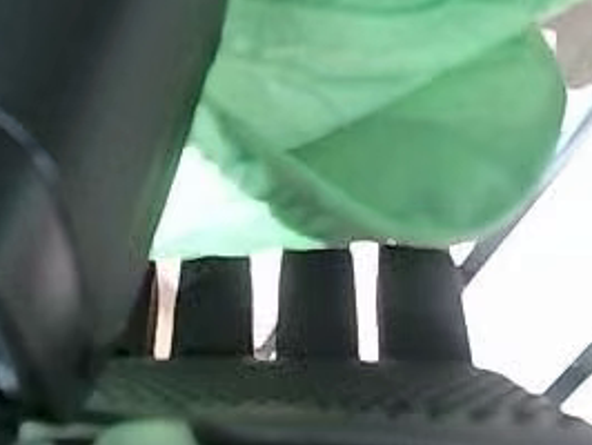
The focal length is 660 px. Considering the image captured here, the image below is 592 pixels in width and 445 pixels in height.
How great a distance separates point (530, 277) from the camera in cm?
37.9

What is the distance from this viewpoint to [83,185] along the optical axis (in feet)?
0.18

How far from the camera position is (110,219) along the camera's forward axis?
0.06 metres

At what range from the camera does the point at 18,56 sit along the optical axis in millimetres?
54

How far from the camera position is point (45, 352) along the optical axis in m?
0.06

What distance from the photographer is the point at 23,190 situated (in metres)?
0.05

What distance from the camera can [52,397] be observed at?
0.188 feet

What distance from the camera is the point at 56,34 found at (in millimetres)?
57

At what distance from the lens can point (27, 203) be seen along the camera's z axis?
2.03 inches
